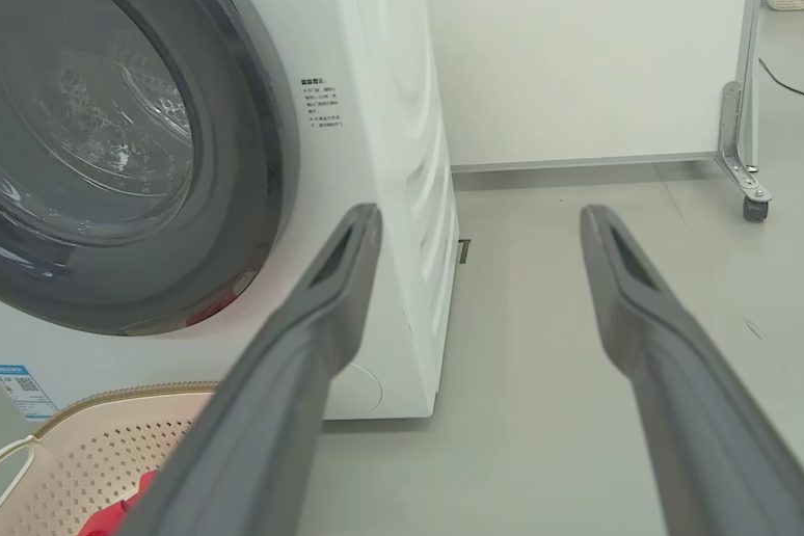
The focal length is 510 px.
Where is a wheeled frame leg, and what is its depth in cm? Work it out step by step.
Pixel: (739, 171)
Edges: (722, 97), (755, 221)
Apparent size = √((755 - 722)² + (221 - 97)²) = 128 px
Actual size ≈ 25.9 cm
Distance from the camera = focal length · actual size / apparent size = 510 · 25.9 / 128 = 103.2 cm
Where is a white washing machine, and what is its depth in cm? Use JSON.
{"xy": [125, 206], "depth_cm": 53.6}
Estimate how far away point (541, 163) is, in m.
1.13
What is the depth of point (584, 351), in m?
0.74
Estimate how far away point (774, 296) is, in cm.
79.0
